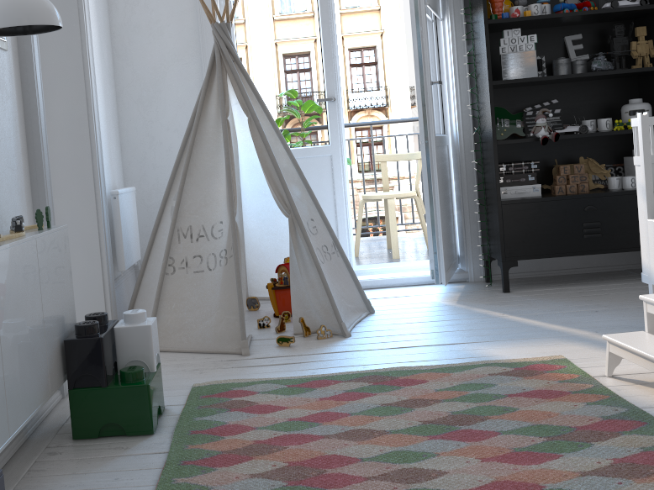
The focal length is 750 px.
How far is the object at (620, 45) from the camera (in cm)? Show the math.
Edge pixels: (621, 23), (617, 69)
True size ≈ 23.8 cm
Apparent size = √((621 - 617)² + (69 - 23)²) = 46 px
Distance from the camera = focal length · true size / apparent size = 750 · 23.8 / 46 = 388.0 cm
